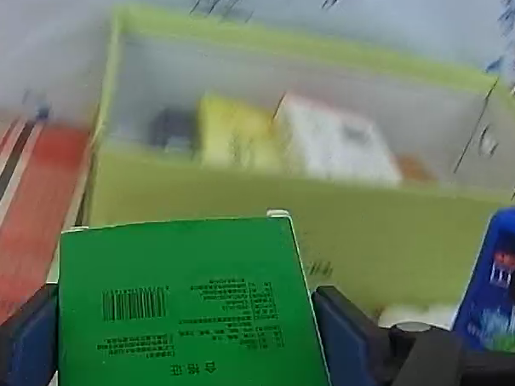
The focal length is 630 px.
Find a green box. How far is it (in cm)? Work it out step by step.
Position in the image: (190, 334)
Edge pixels: (58, 356), (318, 337)
Apparent size = √((318 − 58)² + (356 − 337)²) = 261 px
True size ≈ 5.5 cm
Depth = focal length × true size ÷ apparent size = 630 × 5.5 ÷ 261 = 13.3 cm
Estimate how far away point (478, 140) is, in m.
0.435
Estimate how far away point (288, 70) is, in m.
0.411
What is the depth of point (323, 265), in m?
0.299
